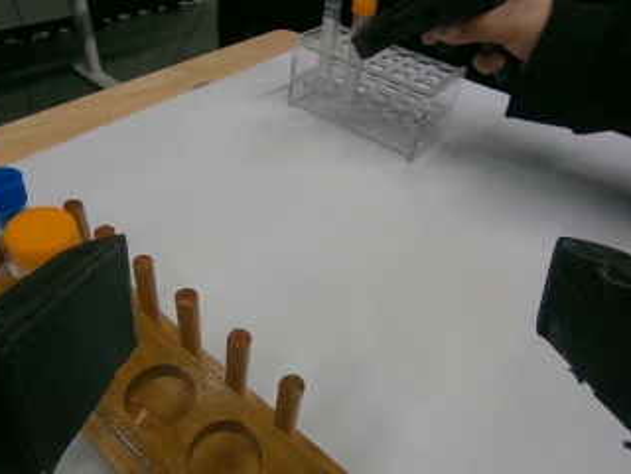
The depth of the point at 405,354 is 26.5 cm.
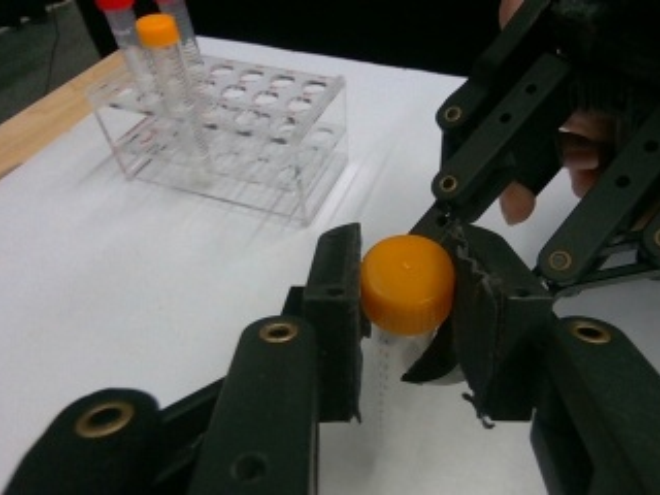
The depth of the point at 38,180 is 36.1 cm.
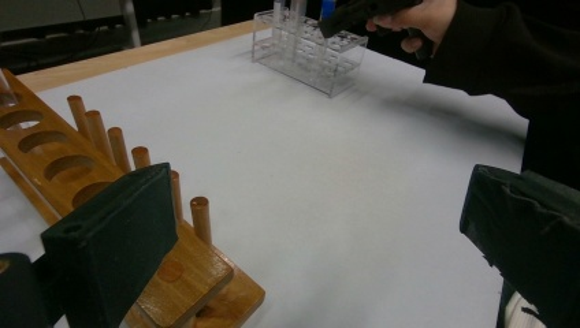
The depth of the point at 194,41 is 56.7 cm.
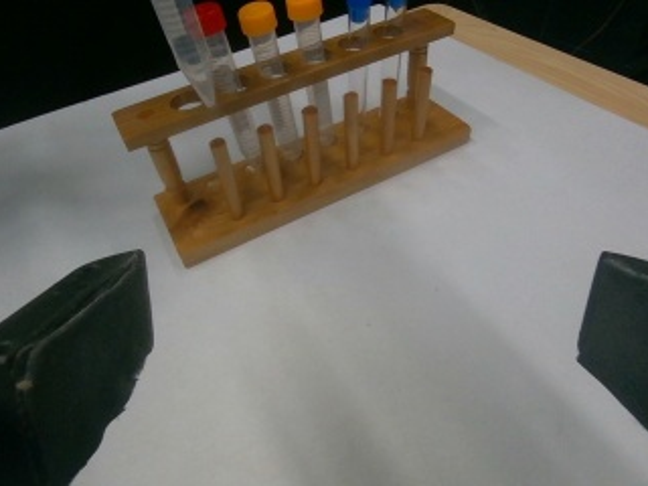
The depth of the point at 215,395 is 22.9 cm.
